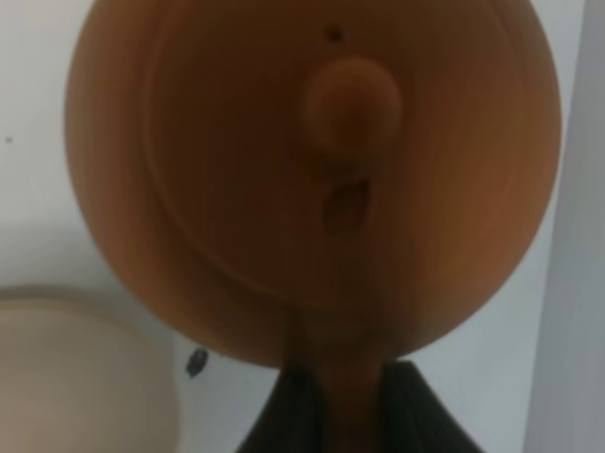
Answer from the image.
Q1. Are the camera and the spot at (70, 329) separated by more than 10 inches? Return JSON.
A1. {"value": false}

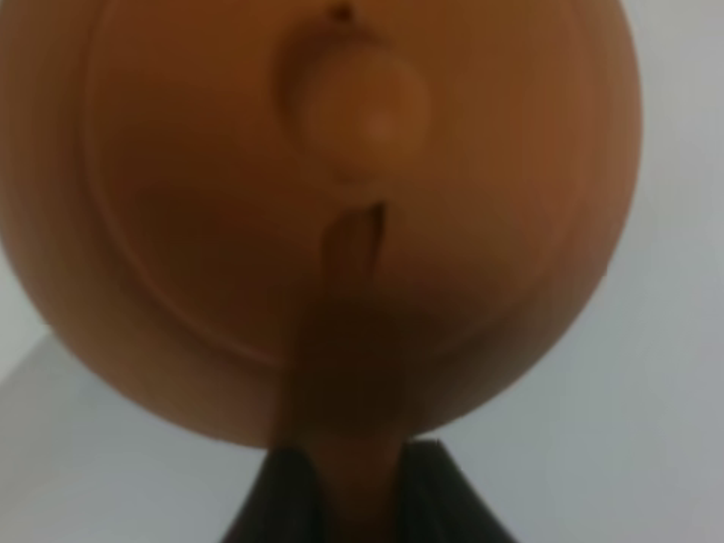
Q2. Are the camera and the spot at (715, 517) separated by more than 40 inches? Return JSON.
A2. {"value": false}

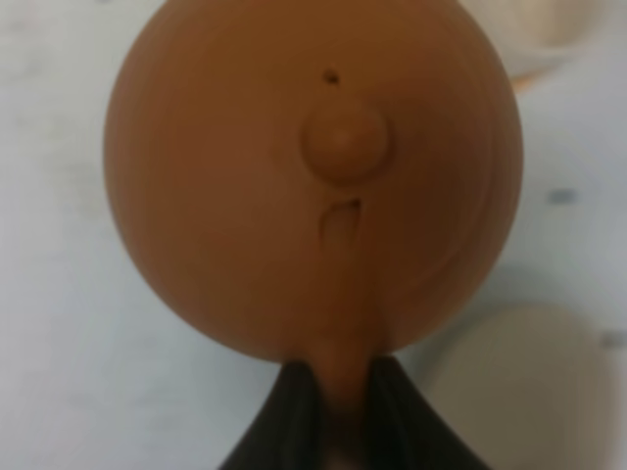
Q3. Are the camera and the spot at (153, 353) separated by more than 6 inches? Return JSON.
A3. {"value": true}

